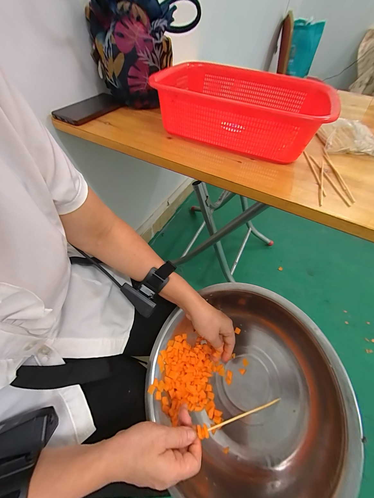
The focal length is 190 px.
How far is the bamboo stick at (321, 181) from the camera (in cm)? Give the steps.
Endpoints: (322, 161), (320, 206)
Actual span ≈ 7.9 cm
Span in the image = sqrt((322 - 320)^2 + (206 - 161)^2) = 45 px
Depth = focal length * actual span / span in the image = 190 * 7.9 / 45 = 33.4 cm
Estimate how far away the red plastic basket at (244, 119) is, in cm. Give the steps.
Endpoints: (148, 84), (338, 118)
Actual span ≈ 40.6 cm
Span in the image = sqrt((338 - 148)^2 + (118 - 84)^2) = 193 px
Depth = focal length * actual span / span in the image = 190 * 40.6 / 193 = 40.0 cm
